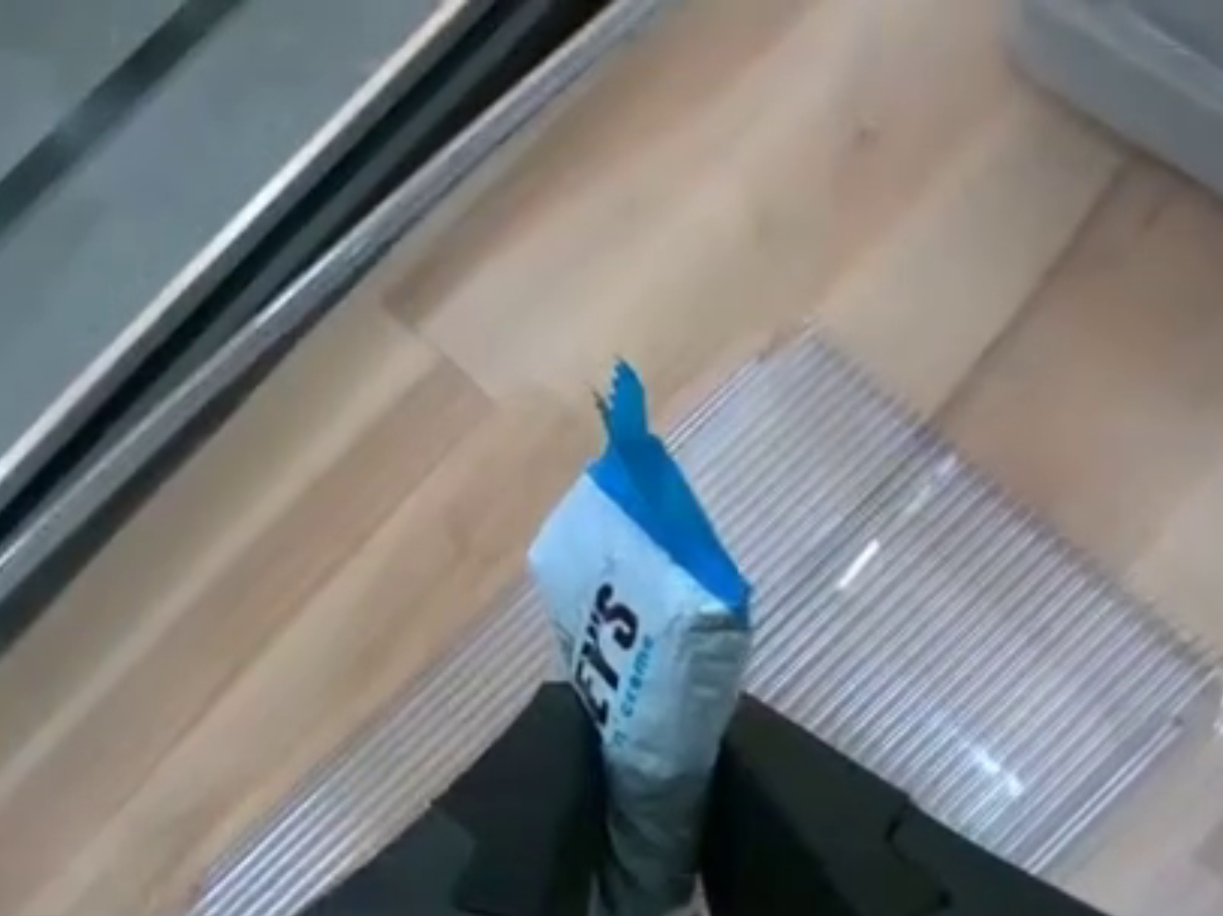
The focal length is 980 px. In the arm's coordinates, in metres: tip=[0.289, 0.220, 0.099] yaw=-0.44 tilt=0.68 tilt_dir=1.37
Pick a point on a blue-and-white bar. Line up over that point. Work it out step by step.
Blue-and-white bar: pixel (634, 631)
Spot straight below the gripper: (644, 721)
Offset right in the picture: about 0.001 m
Offset up in the picture: about 0.004 m
Picture right, in the arm's axes = (cos(yaw), sin(yaw)) = (cos(-0.44), sin(-0.44)) = (0.905, -0.426)
Picture up, in the arm's axes = (-sin(yaw), cos(yaw)) = (0.426, 0.905)
Move = offset right * picture right + offset up * picture up = 0.001 * (0.905, -0.426) + 0.004 * (0.426, 0.905) = (0.003, 0.003) m
Goal = tip + move = (0.289, 0.220) + (0.003, 0.003) = (0.292, 0.223) m
Length of the move = sqrt(0.003^2 + 0.003^2) = 0.004 m
Already lined up (within 0.02 m)? 0.004 < 0.02, so yes
